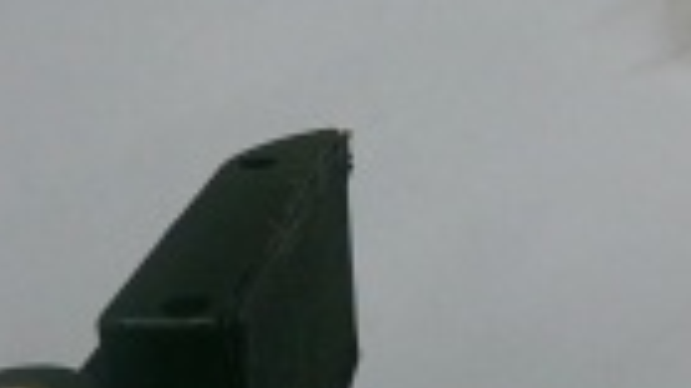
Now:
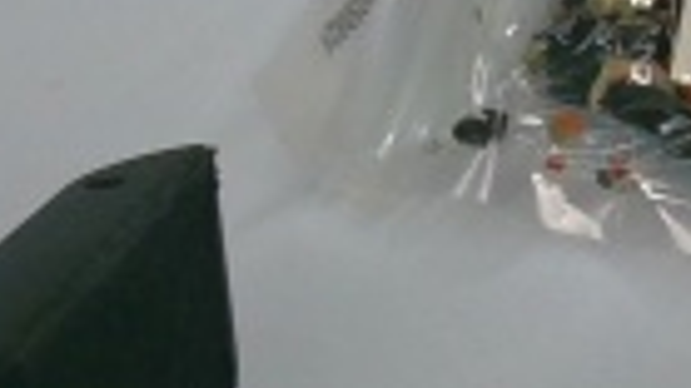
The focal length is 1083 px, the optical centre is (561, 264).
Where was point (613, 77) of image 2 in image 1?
out of view
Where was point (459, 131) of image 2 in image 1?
out of view
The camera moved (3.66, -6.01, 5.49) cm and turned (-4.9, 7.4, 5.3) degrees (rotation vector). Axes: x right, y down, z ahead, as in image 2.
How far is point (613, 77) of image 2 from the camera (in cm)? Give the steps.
In image 1: out of view, so can't triangulate
Depth ~ 21.5 cm
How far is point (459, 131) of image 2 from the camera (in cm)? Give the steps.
In image 1: out of view, so can't triangulate
Depth ~ 20.3 cm
